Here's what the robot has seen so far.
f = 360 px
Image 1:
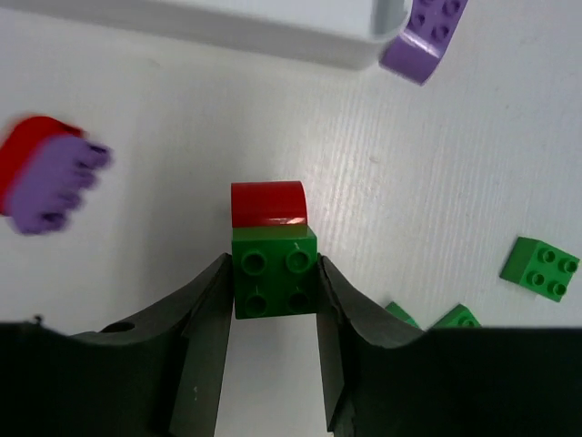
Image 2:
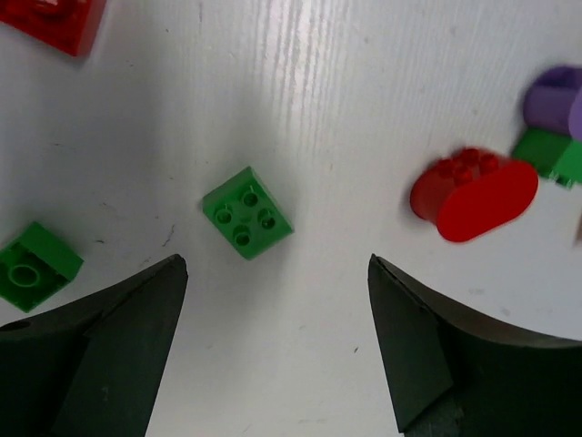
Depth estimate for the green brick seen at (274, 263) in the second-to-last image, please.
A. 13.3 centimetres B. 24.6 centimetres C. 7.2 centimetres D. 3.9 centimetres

A

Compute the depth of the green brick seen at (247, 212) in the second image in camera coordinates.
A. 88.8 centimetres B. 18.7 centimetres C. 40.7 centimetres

B

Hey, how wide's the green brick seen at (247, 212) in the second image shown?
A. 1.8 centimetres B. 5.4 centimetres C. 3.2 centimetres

C

